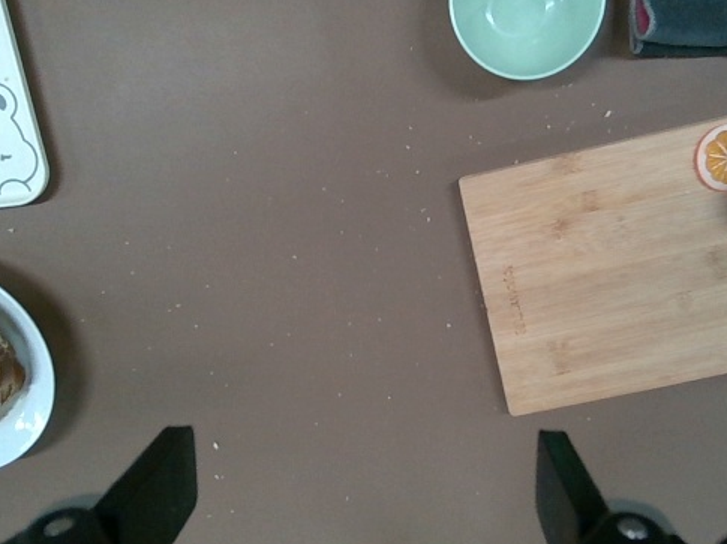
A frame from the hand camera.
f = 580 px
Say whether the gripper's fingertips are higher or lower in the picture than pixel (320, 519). higher
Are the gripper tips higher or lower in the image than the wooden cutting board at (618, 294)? lower
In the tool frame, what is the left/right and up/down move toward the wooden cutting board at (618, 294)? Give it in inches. right by 8.1 inches, down by 1.5 inches
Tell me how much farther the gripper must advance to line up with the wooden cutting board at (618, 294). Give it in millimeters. 364 millimeters
